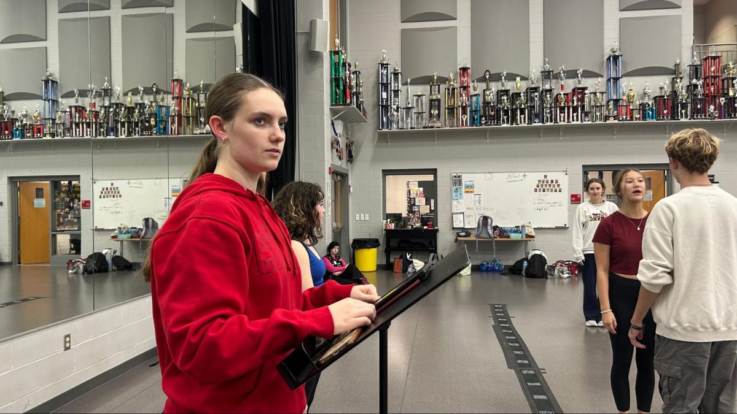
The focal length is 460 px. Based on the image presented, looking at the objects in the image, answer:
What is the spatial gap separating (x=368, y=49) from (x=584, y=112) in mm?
4446

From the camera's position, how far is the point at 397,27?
9.38m

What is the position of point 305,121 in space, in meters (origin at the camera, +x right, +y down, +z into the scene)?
(-0.96, -1.31, 6.96)

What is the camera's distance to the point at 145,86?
13.0ft

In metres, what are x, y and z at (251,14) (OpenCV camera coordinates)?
(-1.49, -2.45, 5.79)

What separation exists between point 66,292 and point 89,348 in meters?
0.42

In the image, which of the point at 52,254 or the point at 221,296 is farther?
the point at 52,254

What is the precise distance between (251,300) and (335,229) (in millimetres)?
7438

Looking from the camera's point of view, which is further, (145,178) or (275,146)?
(145,178)

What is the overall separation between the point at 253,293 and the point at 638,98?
386 inches

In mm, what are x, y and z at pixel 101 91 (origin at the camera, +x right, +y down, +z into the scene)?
(-1973, -858, 3373)

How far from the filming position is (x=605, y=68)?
8.82 meters

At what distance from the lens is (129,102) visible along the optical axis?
3.72 m

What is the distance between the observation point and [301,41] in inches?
273

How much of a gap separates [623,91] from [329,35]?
575 centimetres

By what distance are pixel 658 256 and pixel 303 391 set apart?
1.43 meters

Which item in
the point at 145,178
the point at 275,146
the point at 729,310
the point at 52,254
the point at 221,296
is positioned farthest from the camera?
the point at 145,178

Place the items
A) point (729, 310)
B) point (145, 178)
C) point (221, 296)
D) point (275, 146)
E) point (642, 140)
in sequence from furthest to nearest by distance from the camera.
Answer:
point (642, 140) → point (145, 178) → point (729, 310) → point (275, 146) → point (221, 296)

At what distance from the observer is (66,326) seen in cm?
292

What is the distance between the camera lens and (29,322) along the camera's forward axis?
2658 millimetres

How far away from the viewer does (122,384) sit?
323 centimetres

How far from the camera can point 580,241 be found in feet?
16.0

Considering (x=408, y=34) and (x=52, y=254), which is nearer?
(x=52, y=254)
